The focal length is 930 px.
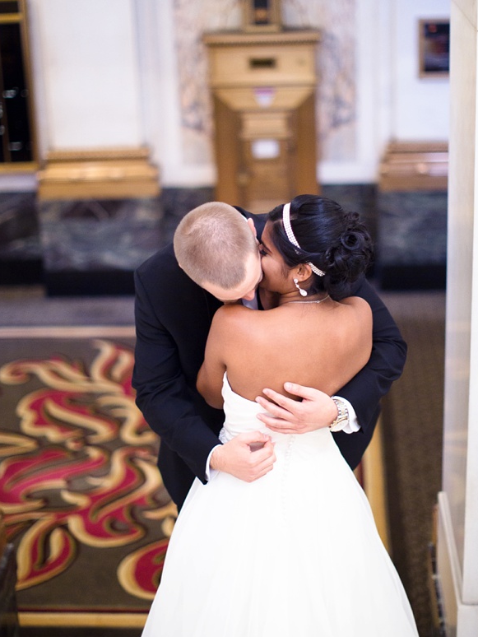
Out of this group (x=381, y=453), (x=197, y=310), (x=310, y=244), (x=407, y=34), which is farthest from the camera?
(x=407, y=34)

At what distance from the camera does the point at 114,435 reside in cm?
474

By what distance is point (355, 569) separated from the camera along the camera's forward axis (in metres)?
2.15

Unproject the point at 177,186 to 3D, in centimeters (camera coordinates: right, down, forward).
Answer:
(-47, -100, 708)

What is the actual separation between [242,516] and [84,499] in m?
2.17

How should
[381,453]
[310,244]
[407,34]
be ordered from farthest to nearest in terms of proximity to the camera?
[407,34]
[381,453]
[310,244]

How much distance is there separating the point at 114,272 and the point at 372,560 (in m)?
5.05

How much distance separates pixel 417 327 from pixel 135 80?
267 cm

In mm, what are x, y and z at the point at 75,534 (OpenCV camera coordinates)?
(-692, 913, 3916)

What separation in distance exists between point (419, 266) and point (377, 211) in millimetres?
519

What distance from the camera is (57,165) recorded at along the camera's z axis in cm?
683

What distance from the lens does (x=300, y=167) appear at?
6892 millimetres

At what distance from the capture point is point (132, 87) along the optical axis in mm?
6673

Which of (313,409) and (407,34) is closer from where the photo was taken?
(313,409)

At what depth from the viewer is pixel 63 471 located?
4.41 meters

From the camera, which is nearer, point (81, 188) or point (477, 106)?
point (477, 106)

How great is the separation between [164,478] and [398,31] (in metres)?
4.78

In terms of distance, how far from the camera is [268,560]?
2.11 m

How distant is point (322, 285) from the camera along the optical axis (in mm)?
2041

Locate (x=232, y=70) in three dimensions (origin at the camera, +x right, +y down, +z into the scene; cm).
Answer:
(-5, -179, 671)

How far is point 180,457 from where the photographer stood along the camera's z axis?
2596mm

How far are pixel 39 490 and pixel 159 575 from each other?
895 millimetres
